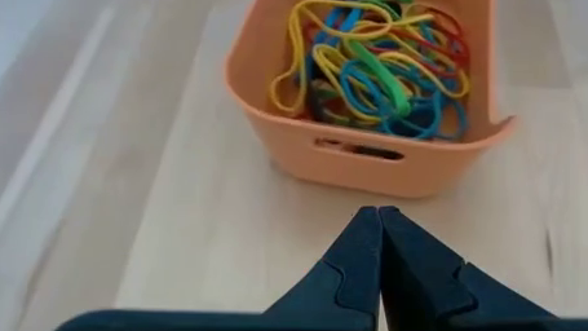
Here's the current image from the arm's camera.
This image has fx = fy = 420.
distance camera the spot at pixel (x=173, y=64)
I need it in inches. around 12.7 in
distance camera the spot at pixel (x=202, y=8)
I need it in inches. around 13.9 in
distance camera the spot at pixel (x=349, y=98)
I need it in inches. around 9.6 in
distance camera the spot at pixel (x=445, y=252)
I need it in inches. around 3.0 in
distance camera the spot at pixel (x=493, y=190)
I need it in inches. around 9.7 in
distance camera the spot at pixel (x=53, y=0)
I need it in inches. around 14.6 in
